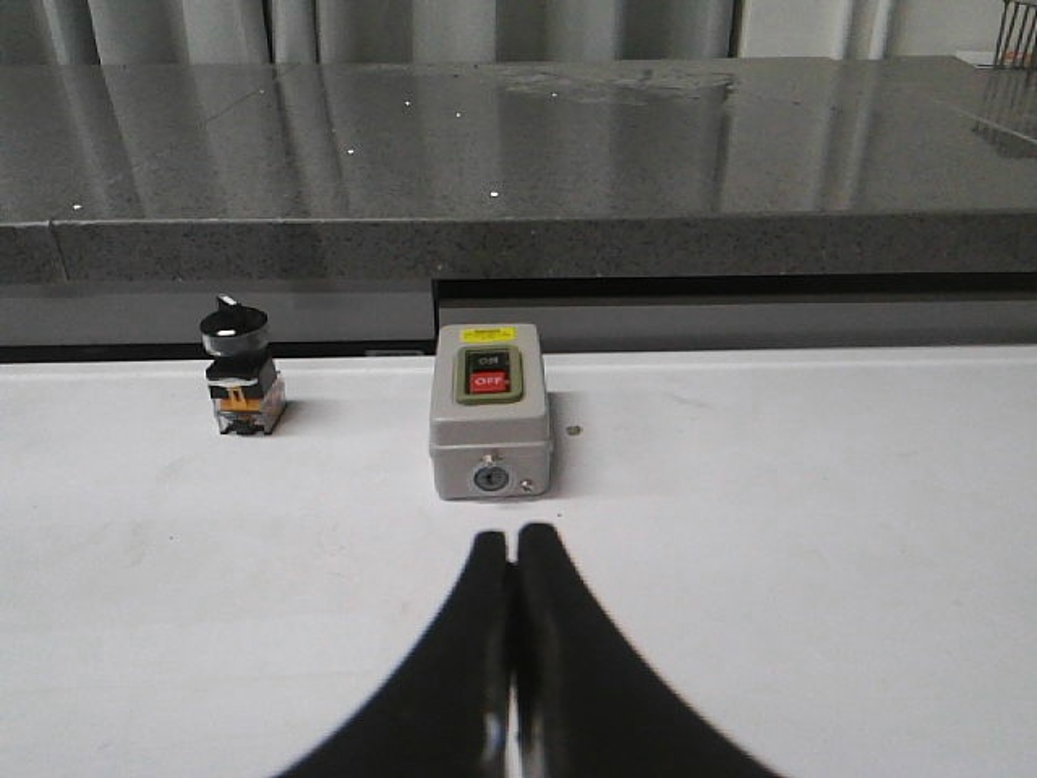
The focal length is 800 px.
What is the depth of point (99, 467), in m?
0.42
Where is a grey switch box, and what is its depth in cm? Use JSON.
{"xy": [491, 444], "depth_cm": 37.5}
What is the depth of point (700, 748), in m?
0.06
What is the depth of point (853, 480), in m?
0.40
